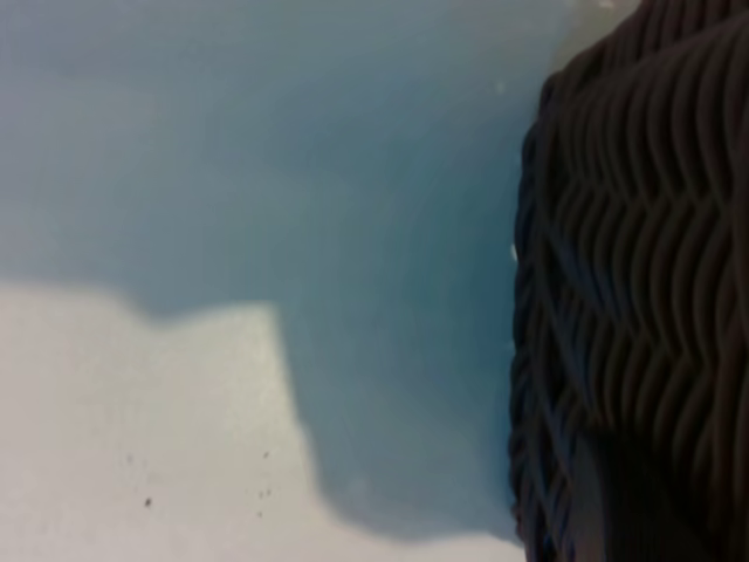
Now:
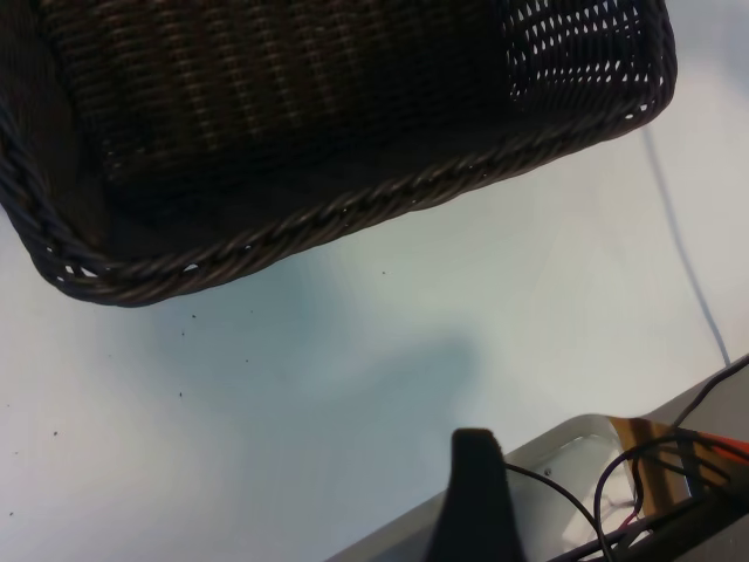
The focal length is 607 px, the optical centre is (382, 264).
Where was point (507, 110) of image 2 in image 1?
out of view
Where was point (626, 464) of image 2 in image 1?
out of view
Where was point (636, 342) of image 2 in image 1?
out of view
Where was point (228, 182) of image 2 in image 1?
out of view
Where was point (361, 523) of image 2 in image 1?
out of view
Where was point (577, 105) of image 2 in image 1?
out of view
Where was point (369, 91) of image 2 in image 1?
out of view
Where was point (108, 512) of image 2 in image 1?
out of view
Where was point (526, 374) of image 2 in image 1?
out of view
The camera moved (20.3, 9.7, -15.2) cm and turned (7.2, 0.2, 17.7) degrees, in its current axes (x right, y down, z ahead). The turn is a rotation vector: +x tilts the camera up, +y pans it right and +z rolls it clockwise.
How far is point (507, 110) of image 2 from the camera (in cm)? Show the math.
Match in image 1: out of view, so can't triangulate
Depth: about 35.7 cm
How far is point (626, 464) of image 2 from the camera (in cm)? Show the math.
Match in image 1: out of view, so can't triangulate
Depth: about 42.3 cm
